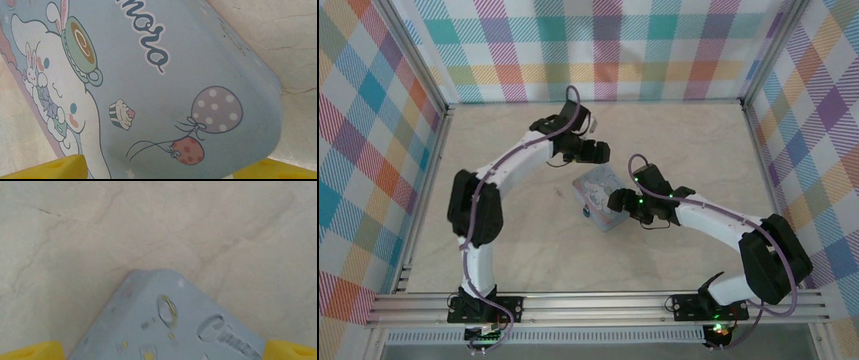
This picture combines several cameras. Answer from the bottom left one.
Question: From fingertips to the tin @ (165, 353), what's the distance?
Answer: approx. 7.1cm

